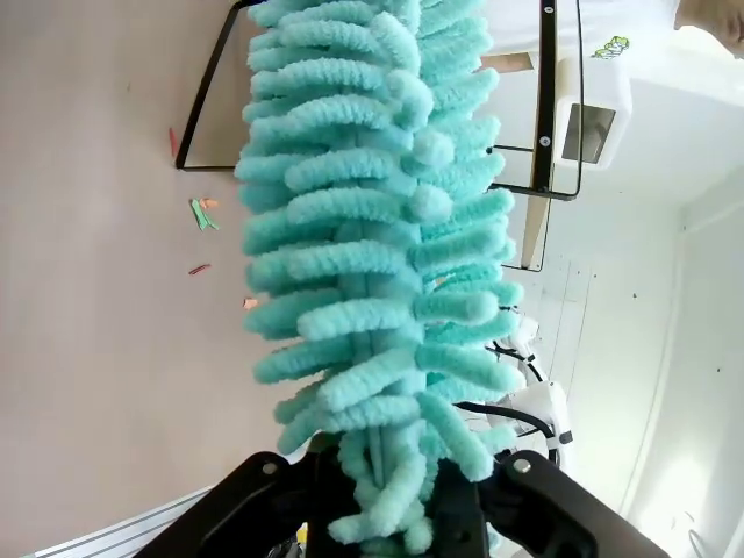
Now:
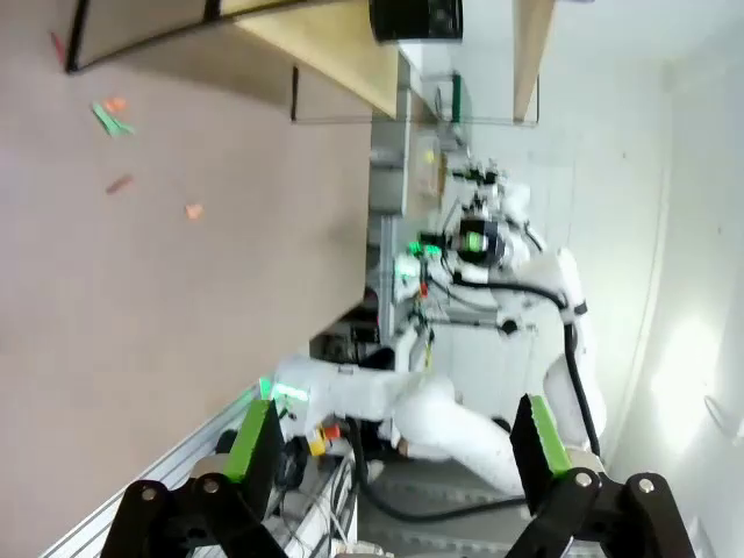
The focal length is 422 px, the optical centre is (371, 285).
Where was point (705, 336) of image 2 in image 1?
[697, 472]
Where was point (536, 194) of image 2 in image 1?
[546, 329]
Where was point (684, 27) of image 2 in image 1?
[702, 168]
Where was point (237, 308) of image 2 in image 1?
[266, 392]
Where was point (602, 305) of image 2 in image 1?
[599, 440]
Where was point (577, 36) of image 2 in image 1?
[601, 176]
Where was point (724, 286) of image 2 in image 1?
[720, 423]
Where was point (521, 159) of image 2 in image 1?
[535, 294]
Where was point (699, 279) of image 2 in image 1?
[696, 417]
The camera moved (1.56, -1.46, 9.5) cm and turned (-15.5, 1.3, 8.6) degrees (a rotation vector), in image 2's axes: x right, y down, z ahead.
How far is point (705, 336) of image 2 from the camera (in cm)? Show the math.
In image 1: (697, 472)
Lens distortion: too large to triangulate
Depth by eye ~ 222.7 cm
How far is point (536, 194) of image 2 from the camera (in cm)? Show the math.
In image 1: (546, 329)
Lens distortion: too large to triangulate
Depth by eye ~ 316.8 cm
